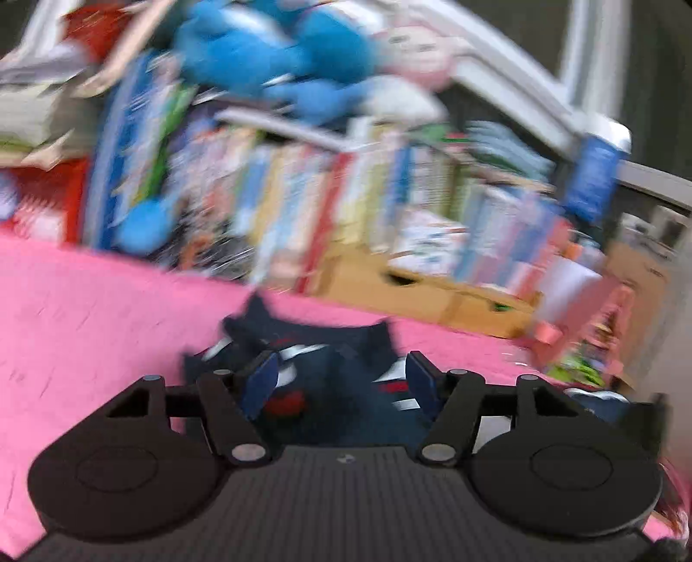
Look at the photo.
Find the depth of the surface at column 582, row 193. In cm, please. 55.5
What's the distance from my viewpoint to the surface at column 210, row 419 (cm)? 7.1
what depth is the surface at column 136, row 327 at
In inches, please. 10.3
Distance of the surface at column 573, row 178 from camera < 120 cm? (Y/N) Y
